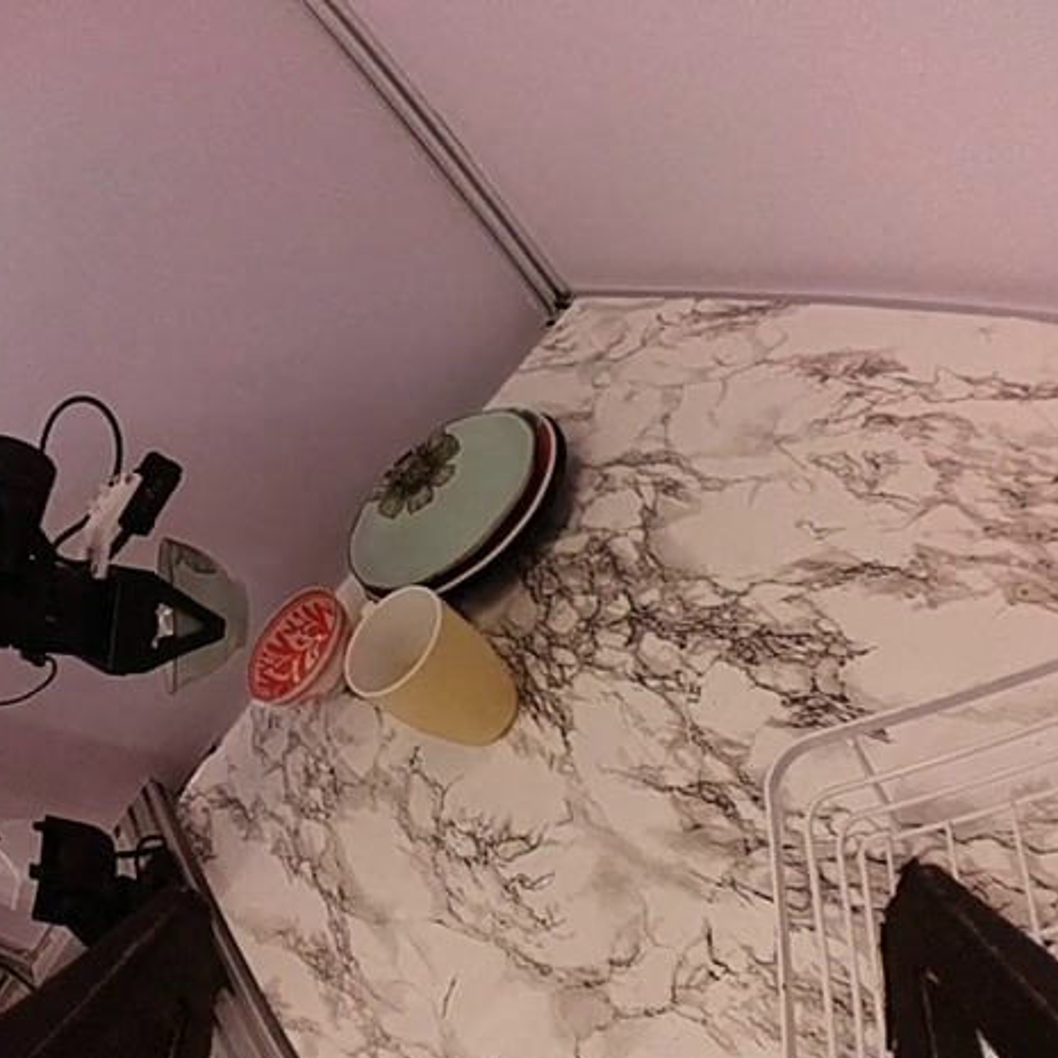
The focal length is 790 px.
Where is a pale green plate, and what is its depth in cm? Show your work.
Pixel: (451, 490)
Opposite edges: (361, 581), (523, 419)
Size in the image = √((523 − 361)² + (581 − 419)²) = 229 px
Physical size ≈ 19.8 cm
Depth = focal length × physical size ÷ size in the image = 790 × 19.8 ÷ 229 = 68.3 cm
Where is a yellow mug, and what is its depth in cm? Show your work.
Pixel: (415, 660)
Opposite edges: (359, 621), (512, 716)
Size in the image = √((512 − 359)² + (716 − 621)²) = 180 px
Physical size ≈ 12.0 cm
Depth = focal length × physical size ÷ size in the image = 790 × 12.0 ÷ 180 = 52.7 cm
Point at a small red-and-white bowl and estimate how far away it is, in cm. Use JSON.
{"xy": [294, 665], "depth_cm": 66.7}
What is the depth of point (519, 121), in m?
0.690
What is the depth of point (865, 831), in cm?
34.5
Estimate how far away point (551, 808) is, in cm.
46.4
